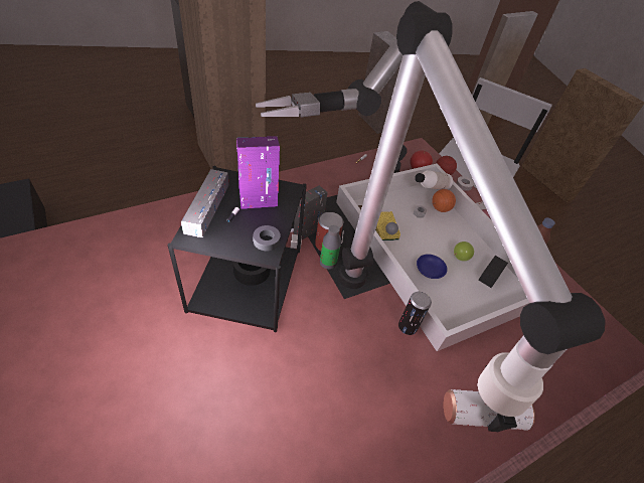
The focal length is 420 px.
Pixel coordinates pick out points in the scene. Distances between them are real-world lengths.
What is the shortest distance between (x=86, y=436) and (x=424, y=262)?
97.1 centimetres

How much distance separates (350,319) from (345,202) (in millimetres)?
414

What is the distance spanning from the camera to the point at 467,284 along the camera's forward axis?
1.259 metres

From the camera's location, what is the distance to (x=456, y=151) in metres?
2.573

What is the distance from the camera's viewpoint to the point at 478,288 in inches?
49.33

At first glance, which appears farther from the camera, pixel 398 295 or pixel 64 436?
pixel 398 295

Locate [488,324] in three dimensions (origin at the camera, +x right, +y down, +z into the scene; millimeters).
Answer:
(446, 222, 1125)

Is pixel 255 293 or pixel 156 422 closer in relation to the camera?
pixel 156 422

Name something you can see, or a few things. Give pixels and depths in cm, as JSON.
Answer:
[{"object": "box", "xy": [493, 271], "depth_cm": 124.8}, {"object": "bottle", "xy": [435, 180], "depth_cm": 138.1}]

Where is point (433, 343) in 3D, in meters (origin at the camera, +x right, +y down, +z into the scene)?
(0.293, 0.269, 1.106)

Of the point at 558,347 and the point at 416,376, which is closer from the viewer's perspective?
the point at 558,347

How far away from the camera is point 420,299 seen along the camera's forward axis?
104.1 centimetres

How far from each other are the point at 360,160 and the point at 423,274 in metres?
0.574

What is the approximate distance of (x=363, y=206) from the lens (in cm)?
99.8

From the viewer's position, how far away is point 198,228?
0.905 metres

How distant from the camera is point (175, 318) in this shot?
1085mm

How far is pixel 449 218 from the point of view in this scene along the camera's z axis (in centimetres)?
144.4

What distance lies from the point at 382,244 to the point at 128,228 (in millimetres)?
766
